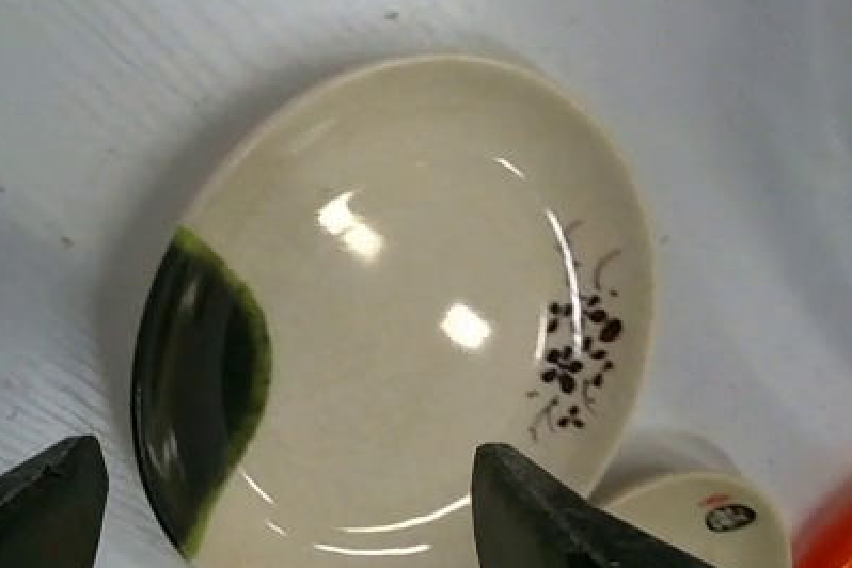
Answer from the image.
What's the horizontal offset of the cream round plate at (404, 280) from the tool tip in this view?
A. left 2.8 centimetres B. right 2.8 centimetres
B
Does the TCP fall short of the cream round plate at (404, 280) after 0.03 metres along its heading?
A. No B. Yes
B
